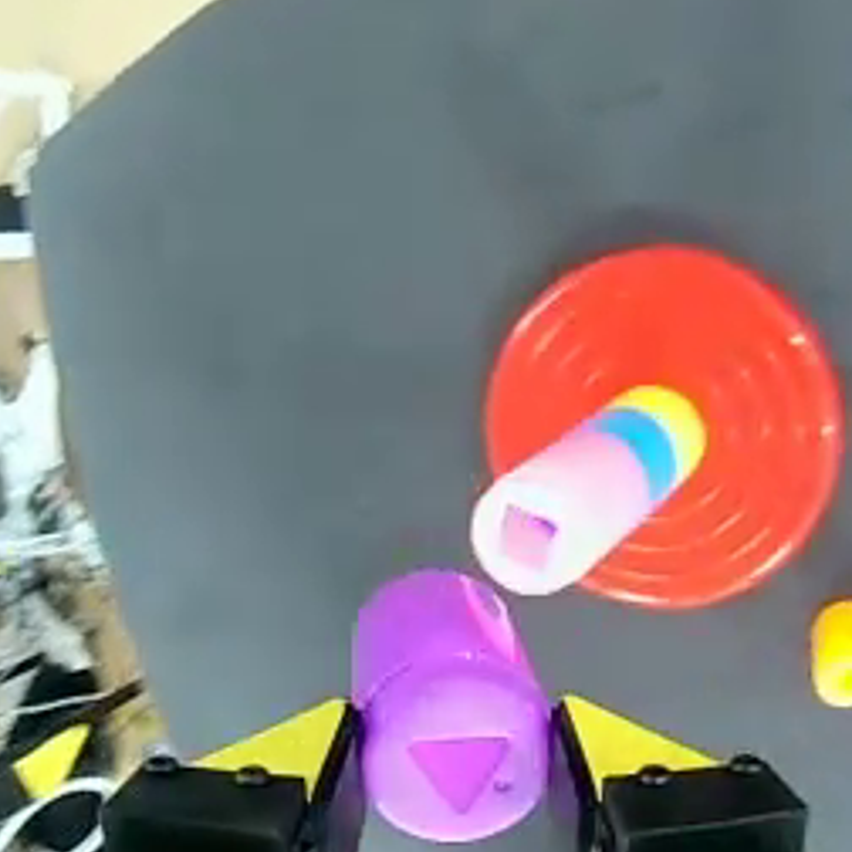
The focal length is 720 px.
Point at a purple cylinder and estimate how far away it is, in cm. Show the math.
Location: (441, 684)
Edge pixels: (356, 706), (546, 706)
Apparent size = 546 − 356 = 190 px
Physical size ≈ 3.0 cm
Depth = focal length × physical size ÷ apparent size = 720 × 3.0 ÷ 190 = 11.4 cm
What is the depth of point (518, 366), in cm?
34.4
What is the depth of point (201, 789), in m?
0.077
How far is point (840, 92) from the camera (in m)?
0.265
